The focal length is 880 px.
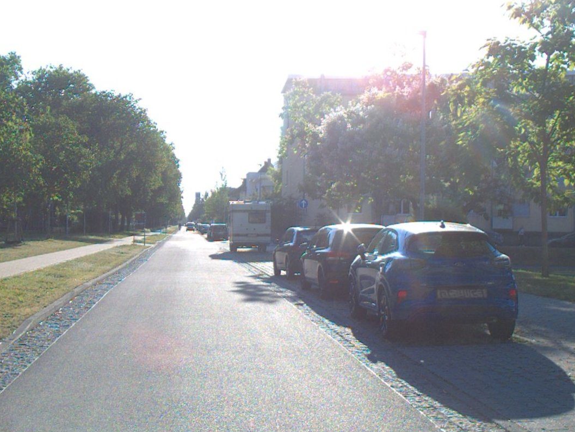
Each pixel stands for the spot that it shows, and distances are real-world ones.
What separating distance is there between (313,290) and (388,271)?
27.0ft

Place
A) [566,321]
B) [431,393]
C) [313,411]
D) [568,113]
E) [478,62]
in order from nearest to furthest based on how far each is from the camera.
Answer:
[313,411] < [431,393] < [566,321] < [568,113] < [478,62]

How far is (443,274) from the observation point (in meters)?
11.7

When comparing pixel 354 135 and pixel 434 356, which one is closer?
pixel 434 356

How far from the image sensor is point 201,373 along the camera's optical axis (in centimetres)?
897

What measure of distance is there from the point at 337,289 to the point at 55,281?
679cm

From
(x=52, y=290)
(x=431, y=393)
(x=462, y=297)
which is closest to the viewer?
(x=431, y=393)

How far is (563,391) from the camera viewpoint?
332 inches

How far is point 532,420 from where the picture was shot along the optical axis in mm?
7371

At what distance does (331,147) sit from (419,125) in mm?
3133

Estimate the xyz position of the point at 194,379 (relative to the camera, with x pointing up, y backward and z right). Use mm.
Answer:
(-1517, -8469, -903)

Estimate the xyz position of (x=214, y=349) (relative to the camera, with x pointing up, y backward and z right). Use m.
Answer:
(-1.54, -10.58, -0.88)

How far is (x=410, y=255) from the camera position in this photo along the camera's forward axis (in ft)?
39.1

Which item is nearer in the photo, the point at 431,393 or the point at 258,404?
the point at 258,404

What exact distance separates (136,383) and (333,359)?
2707mm

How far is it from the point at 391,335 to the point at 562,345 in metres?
2.18

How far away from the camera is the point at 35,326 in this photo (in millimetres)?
12638

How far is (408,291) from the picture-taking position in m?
11.7

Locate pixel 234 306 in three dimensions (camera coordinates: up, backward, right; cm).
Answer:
(-157, -1585, -97)

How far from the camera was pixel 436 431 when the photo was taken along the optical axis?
6746 mm

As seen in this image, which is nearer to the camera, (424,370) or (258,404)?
(258,404)

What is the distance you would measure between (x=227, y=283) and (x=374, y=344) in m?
11.0

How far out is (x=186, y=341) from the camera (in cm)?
1113
